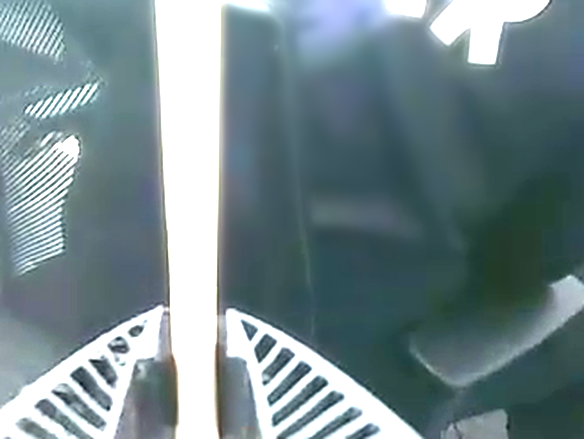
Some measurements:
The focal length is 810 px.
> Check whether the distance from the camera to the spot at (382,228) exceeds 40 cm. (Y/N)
Y.
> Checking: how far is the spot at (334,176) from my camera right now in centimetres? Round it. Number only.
57
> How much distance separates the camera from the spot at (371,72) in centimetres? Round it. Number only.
53
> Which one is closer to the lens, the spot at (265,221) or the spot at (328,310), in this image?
spot at (265,221)
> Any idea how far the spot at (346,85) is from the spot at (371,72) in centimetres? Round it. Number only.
2
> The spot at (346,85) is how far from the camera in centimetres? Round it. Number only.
54
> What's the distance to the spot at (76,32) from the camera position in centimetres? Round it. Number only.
49
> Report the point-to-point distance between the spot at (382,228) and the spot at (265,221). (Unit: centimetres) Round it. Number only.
11
